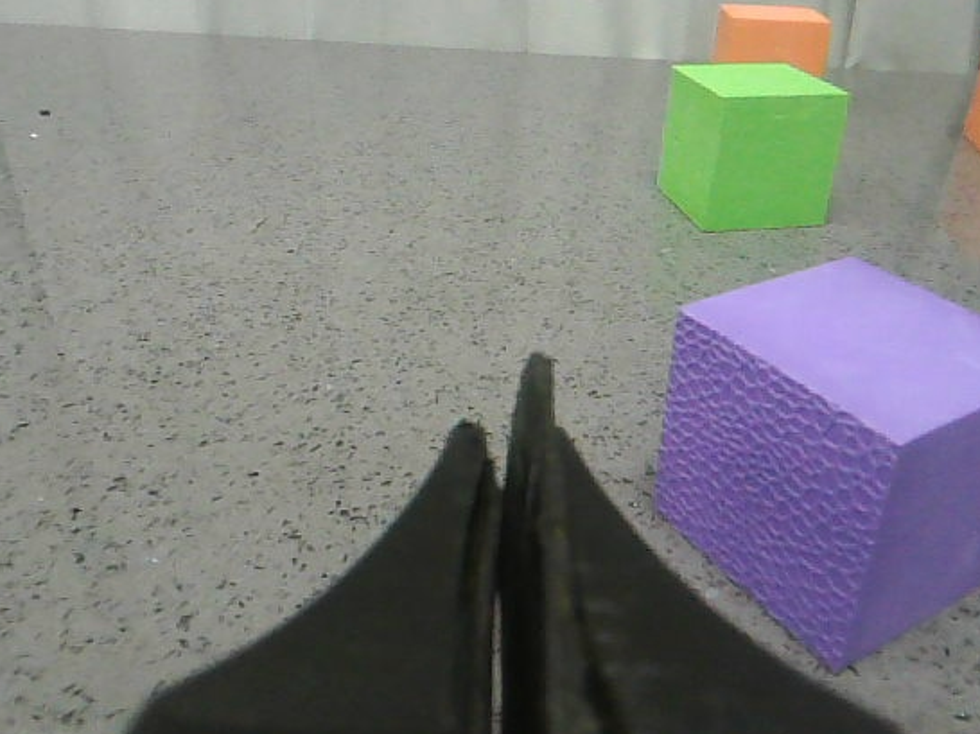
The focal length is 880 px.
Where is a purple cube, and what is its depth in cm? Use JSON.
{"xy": [853, 445], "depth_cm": 16.8}
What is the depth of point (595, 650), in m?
0.068
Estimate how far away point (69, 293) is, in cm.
32.1
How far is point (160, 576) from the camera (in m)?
0.201
